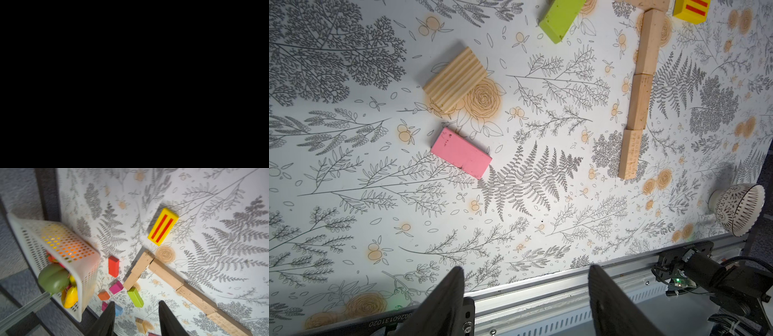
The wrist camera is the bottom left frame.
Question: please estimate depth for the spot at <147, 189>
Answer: Approx. 16.1 centimeters.

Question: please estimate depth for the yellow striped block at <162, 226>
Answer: Approx. 16.1 centimeters.

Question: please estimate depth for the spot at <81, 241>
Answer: Approx. 29.1 centimeters.

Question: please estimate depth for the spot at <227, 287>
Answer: Approx. 16.7 centimeters.

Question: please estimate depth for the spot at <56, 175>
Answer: Approx. 24.9 centimeters.

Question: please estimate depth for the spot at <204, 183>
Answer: Approx. 12.6 centimeters.

